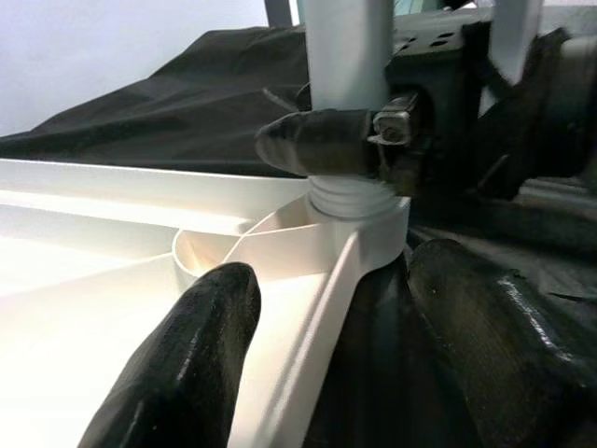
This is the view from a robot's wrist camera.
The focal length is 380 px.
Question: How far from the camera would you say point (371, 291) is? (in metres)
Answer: 0.192 metres

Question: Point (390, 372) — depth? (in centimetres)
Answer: 15.7 centimetres

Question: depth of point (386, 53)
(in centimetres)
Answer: 14.8 centimetres

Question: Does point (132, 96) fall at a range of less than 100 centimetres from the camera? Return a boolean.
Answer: True

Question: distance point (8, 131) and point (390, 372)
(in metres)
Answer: 0.591 metres

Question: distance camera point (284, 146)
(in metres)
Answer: 0.170 metres

